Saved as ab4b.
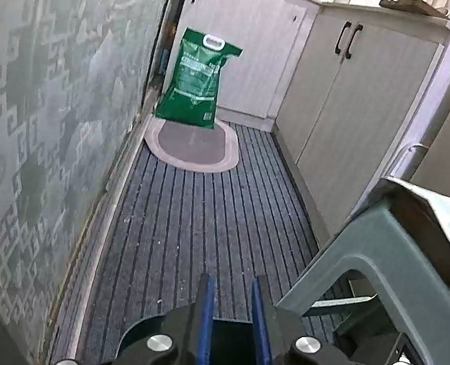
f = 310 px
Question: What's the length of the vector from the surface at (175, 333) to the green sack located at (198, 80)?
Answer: Around 51.7 inches

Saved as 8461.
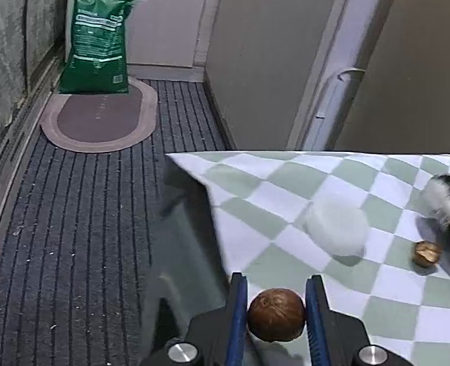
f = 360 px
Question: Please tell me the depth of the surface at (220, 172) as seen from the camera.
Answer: Around 8.5 inches

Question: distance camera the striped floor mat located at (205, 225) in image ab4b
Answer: Around 33.6 inches

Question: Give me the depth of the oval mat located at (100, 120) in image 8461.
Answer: Around 43.6 inches

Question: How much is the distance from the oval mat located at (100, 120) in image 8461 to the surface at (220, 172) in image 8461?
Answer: Around 39.3 inches

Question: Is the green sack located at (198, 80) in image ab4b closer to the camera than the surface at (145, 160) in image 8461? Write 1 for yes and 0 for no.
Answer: 0

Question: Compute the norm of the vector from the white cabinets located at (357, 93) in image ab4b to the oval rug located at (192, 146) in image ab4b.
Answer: Around 25.4 inches

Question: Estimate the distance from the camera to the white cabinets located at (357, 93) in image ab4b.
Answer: Around 33.3 inches

